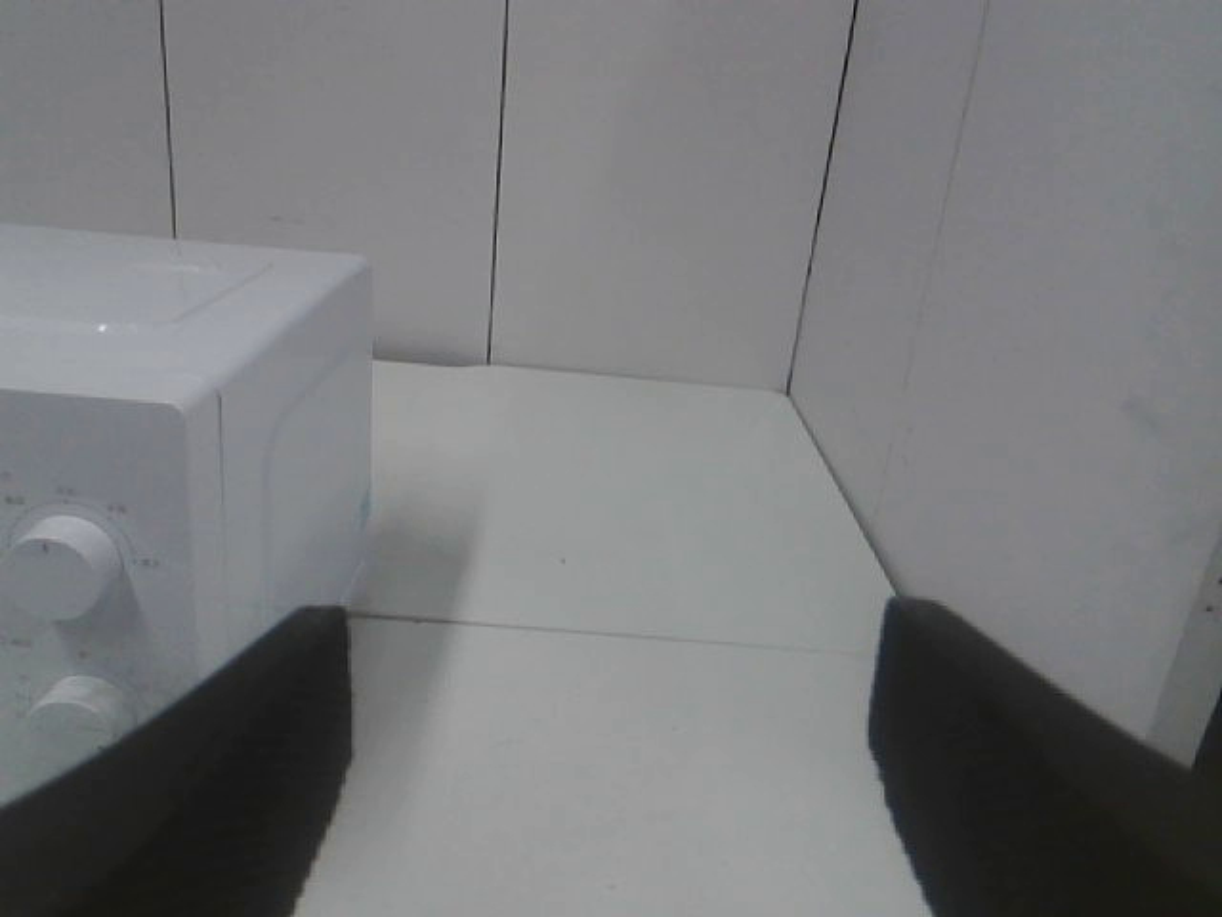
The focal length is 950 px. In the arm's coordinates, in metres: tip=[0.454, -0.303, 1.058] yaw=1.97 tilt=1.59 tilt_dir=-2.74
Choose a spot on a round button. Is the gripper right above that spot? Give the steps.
Round button: pixel (62, 568)
Going straight down, the gripper lands: below the image
Offset right in the image ≈ -0.185 m
Offset up in the image ≈ 0.219 m
Image right, in the arm's axes = (cos(yaw), sin(yaw)) = (cos(1.97), sin(1.97)) = (-0.389, 0.921)
Image up, in the arm's axes = (-sin(yaw), cos(yaw)) = (-0.921, -0.389)
Move = offset right × image right + offset up × image up = -0.185 × (-0.389, 0.921) + 0.219 × (-0.921, -0.389) = (-0.130, -0.256) m
Goal = tip + move = (0.454, -0.303) + (-0.130, -0.256) = (0.324, -0.559) m
Distance to move = √((-0.130)² + (-0.256)²) = 0.287 m
Lined up (within 0.02 m)? 0.287 ≥ 0.02, so no
